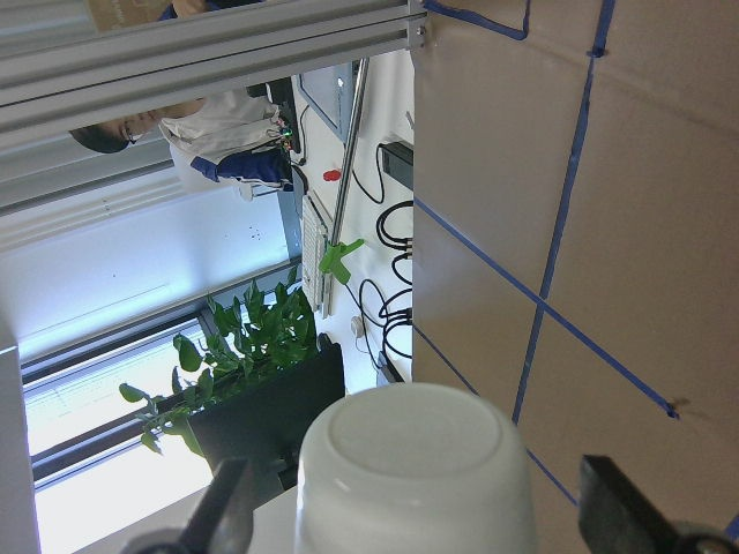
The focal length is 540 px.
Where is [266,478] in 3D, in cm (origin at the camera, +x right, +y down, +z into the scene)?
(-23.6, 44.9, 119.6)

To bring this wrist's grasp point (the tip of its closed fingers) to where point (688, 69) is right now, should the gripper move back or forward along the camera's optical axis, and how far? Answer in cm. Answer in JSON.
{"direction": "forward", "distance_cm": 18.0}

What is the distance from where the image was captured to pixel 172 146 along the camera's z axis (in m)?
1.526

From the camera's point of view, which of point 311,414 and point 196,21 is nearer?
point 196,21

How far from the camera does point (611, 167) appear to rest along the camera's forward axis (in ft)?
1.383

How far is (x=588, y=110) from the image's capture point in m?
0.422

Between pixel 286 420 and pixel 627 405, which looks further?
pixel 286 420

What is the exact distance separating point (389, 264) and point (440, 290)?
1.034ft

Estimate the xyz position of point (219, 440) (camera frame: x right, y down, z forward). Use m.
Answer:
(-0.292, 0.314, 1.033)

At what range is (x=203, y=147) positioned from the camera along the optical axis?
4.886ft

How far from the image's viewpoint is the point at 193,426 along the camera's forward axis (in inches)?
38.15

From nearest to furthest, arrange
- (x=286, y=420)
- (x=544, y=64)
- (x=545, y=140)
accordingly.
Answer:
(x=544, y=64)
(x=545, y=140)
(x=286, y=420)

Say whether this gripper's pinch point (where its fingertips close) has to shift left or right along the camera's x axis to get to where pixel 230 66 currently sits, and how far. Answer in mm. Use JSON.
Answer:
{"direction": "left", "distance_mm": 135}

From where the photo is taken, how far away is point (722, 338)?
0.391 m

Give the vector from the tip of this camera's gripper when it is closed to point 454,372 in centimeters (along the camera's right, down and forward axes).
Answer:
(11.2, 8.6, 64.7)

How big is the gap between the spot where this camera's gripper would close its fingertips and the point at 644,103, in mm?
333

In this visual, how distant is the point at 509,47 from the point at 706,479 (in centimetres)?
40.7

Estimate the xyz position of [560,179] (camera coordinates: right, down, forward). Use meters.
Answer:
(0.166, -0.086, 0.473)

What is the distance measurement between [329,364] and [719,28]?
0.886 m

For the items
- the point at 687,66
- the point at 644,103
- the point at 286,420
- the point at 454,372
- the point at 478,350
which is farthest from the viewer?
the point at 286,420

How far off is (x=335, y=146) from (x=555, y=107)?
672 mm

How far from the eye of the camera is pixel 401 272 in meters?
0.938

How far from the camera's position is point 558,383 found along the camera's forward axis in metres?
0.588

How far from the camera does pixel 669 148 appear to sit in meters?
0.373

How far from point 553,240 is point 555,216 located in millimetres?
26

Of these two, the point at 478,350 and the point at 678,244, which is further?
the point at 478,350

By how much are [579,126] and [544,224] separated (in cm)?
10.6
